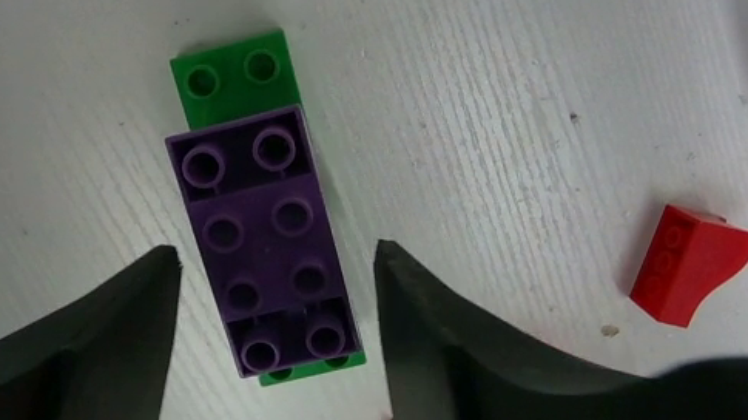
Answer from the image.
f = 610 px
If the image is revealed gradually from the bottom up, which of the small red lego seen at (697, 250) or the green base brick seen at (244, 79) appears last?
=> The green base brick
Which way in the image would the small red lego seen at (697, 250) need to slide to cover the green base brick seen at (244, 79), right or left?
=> Left
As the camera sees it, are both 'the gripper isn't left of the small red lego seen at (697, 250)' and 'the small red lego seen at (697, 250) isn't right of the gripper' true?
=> No
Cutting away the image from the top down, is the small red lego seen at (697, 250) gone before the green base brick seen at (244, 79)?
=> No
